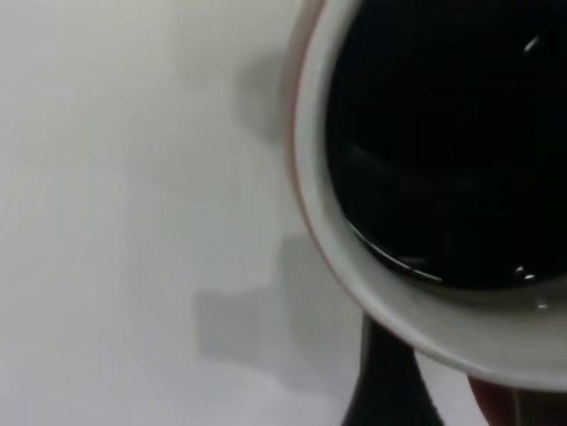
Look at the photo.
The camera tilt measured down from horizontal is 75 degrees.
